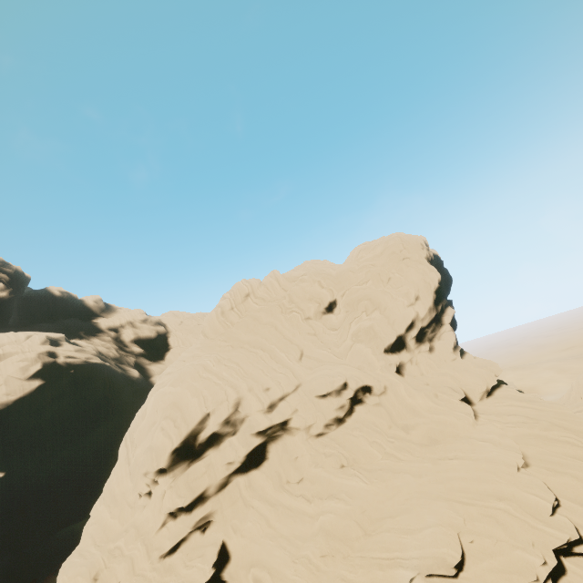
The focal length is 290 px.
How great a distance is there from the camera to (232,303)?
43031 millimetres

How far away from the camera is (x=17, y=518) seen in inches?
1781

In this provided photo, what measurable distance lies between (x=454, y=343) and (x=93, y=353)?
239 feet

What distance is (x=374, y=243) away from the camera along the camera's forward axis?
4253 centimetres

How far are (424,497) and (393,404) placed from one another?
8.23m

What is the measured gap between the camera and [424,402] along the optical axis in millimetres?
27203

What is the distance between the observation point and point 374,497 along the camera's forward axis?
23.0 metres

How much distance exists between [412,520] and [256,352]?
67.8 ft

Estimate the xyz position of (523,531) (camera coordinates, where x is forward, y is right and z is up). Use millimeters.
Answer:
(17625, 14017, -14513)

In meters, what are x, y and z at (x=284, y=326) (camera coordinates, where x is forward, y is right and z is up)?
(37.75, -0.88, -4.54)

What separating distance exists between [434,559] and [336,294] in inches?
1020

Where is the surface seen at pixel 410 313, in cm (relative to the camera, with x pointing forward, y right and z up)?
(3114, 1270, -238)

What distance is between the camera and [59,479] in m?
50.6

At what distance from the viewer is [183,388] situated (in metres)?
29.8

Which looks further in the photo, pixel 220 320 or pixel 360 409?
pixel 220 320

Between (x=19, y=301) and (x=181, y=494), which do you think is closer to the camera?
(x=181, y=494)

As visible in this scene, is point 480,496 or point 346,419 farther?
point 346,419

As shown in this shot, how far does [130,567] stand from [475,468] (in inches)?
1208

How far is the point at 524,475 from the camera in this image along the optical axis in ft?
66.1

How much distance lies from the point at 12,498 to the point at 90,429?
45.8 feet

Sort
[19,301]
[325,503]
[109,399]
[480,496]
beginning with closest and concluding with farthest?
[480,496] → [325,503] → [109,399] → [19,301]

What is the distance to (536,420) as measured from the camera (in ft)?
79.2

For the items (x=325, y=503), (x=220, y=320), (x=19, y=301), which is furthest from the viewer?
(x=19, y=301)
